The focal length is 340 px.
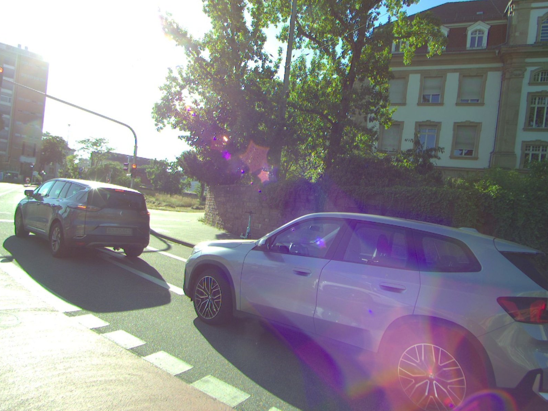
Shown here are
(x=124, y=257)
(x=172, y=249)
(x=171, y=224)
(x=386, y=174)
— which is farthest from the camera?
(x=171, y=224)

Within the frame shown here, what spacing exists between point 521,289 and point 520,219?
6.74 m

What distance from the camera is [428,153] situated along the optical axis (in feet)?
40.4

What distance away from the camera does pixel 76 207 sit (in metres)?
6.91

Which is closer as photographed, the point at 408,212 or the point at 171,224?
the point at 408,212

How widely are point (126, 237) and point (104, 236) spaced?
0.46m

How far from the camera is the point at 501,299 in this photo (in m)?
2.60

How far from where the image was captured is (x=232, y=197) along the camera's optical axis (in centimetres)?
1733

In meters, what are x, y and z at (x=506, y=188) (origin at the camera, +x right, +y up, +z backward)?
(6.04, 0.43, -8.74)

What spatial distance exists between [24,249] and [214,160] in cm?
1233

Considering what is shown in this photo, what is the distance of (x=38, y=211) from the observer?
799 centimetres

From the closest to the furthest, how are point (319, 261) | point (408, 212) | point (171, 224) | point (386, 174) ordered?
point (319, 261), point (408, 212), point (386, 174), point (171, 224)

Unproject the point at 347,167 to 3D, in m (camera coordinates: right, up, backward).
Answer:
(2.59, 1.27, -11.94)

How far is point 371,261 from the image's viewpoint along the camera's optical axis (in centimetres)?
396

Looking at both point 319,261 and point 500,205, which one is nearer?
point 319,261

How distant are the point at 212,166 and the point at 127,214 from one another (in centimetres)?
1363

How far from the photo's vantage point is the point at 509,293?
8.63 ft

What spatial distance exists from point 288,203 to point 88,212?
25.6 ft

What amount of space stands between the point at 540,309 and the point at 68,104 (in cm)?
1988

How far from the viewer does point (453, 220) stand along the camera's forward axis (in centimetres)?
908

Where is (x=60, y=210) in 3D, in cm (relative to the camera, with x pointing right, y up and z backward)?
(-451, -10, -717)

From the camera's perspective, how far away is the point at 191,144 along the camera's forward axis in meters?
18.3

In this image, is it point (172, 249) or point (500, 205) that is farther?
point (172, 249)
